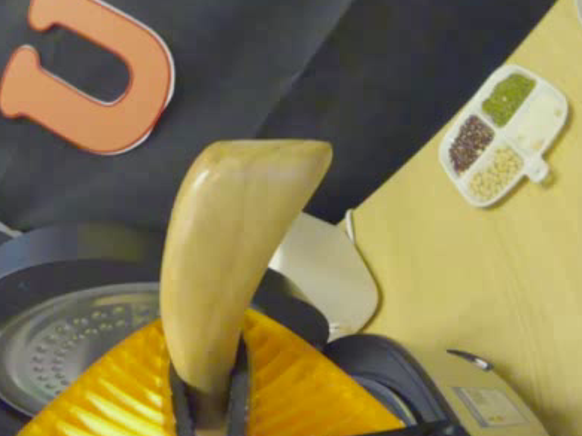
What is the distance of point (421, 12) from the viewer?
615 millimetres

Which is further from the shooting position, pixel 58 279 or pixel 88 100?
pixel 88 100

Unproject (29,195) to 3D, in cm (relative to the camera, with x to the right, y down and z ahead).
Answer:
(-49.5, -3.2, 81.4)

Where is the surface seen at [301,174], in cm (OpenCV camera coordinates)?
(0.2, -1.0, 10.2)

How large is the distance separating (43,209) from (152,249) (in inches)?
29.78

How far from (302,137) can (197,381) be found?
67.2cm

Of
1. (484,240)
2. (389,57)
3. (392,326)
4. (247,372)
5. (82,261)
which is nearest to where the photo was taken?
(247,372)

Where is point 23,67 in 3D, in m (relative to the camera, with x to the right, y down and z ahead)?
(-0.449, -0.276, 0.672)

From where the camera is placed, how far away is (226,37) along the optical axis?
652 mm

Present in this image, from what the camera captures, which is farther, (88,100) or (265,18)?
(88,100)

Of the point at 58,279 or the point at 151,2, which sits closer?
the point at 58,279

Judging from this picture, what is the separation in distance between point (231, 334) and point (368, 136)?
2.232ft

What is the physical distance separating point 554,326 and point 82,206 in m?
0.791

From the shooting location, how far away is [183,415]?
0.311 feet

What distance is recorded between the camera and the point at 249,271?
10.7 cm

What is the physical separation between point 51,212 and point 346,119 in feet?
1.909

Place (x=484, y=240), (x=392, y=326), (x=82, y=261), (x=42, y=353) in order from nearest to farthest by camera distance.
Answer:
(x=82, y=261) < (x=42, y=353) < (x=484, y=240) < (x=392, y=326)

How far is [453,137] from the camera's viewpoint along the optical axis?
2.119 ft

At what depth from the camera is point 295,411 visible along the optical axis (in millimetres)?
99

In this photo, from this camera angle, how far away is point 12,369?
0.223 meters

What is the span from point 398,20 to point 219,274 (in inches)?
25.19

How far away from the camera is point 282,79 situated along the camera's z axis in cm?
69.4

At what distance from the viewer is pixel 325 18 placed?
63.0 centimetres
